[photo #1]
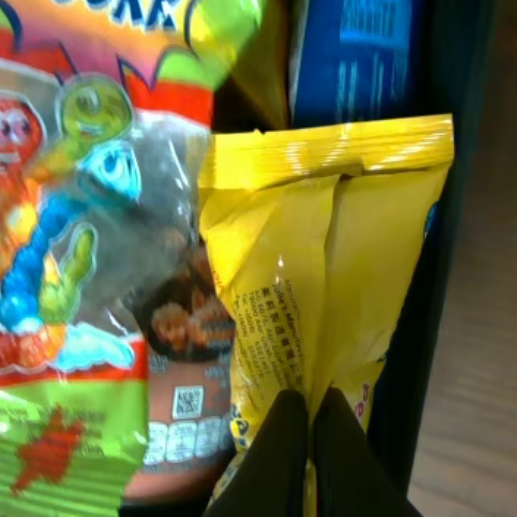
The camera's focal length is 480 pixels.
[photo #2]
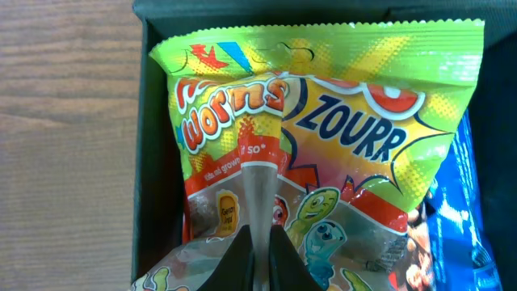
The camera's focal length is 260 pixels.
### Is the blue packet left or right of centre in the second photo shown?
Right.

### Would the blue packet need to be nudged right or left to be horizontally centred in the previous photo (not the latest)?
Left.

